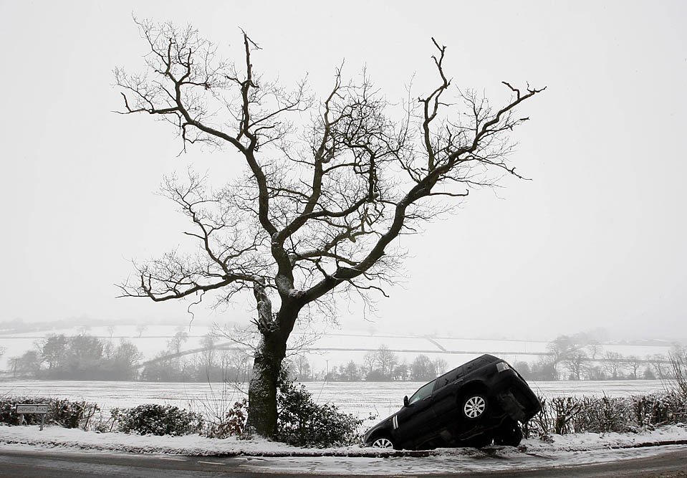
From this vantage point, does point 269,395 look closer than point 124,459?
No

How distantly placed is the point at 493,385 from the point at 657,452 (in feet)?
11.0

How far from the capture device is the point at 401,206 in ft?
32.9

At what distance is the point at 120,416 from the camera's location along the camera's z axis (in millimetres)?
10828

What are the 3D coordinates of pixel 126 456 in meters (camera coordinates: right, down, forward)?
(-3.94, 3.95, 7.36)

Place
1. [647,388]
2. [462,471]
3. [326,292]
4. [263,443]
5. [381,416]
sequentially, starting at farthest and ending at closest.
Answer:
[647,388] → [381,416] → [326,292] → [263,443] → [462,471]

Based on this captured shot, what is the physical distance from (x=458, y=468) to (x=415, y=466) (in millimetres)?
649

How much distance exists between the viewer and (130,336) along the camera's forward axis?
2751 inches

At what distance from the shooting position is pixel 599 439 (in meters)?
8.17

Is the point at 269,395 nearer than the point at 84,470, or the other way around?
the point at 84,470

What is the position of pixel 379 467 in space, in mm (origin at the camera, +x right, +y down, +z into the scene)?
(567, 3616, 6410)

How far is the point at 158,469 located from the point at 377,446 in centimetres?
404

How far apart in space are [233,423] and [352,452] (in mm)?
3473

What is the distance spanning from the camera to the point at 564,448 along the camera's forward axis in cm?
756

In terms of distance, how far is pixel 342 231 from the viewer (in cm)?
1198

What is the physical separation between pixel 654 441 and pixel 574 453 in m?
2.25

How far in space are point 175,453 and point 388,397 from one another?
85.0ft

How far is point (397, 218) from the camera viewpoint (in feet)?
32.9

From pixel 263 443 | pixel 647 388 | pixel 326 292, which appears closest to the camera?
pixel 263 443

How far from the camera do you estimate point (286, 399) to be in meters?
9.51

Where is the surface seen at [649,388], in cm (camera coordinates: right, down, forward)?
(2309, 1125, 3058)

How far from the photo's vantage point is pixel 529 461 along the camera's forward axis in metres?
6.71

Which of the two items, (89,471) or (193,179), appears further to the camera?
(193,179)
